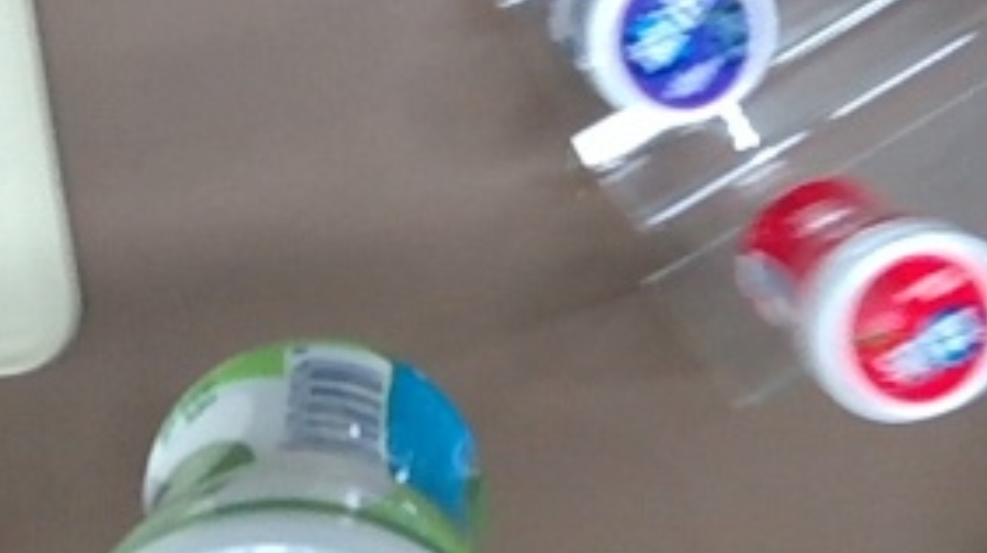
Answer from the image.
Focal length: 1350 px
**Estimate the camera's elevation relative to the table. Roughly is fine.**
The camera is at 578mm.

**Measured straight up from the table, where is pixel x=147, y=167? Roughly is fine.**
It's 0mm up.

